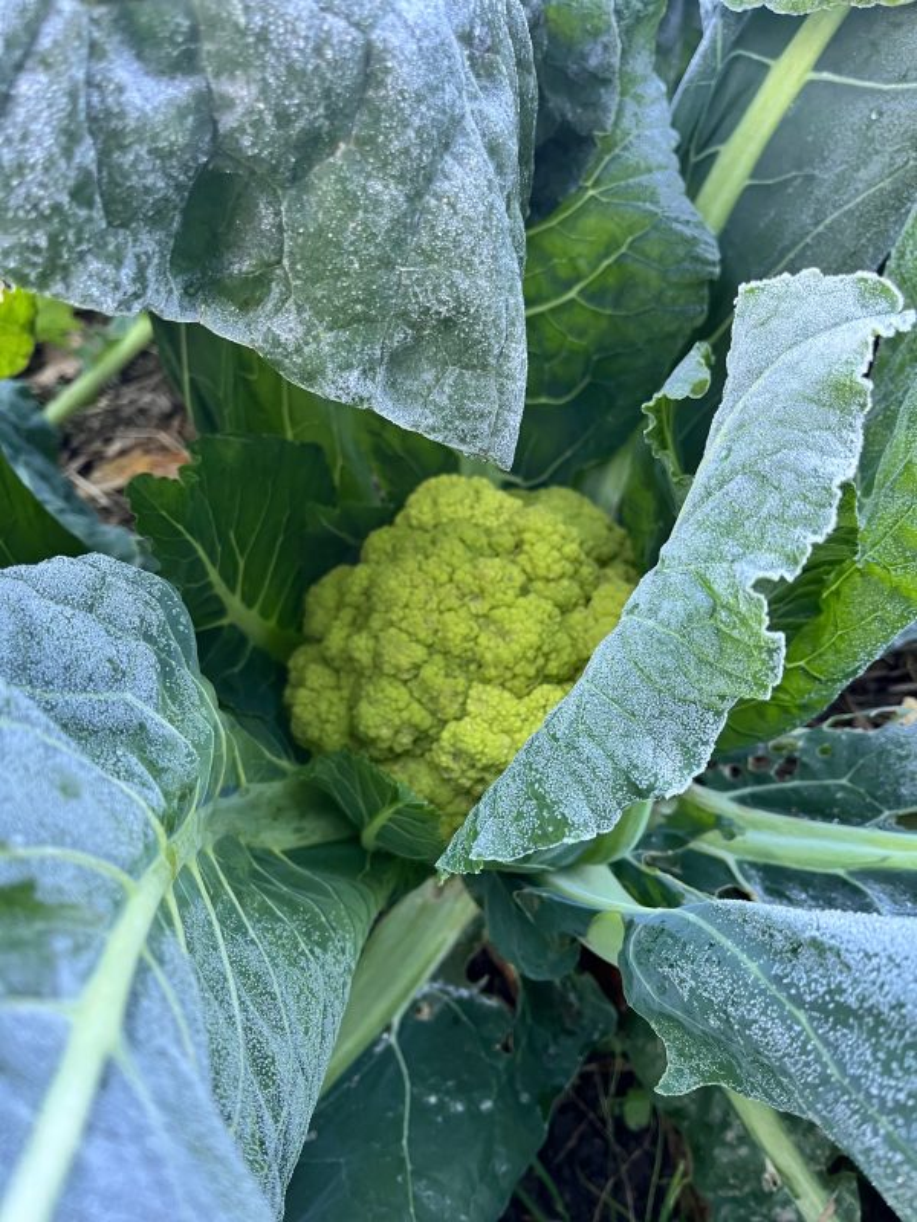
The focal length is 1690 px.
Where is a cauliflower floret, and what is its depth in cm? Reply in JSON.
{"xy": [457, 631], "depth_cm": 66.3}
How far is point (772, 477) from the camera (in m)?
0.513
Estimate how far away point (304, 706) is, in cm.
68.4
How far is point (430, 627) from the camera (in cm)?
66.9
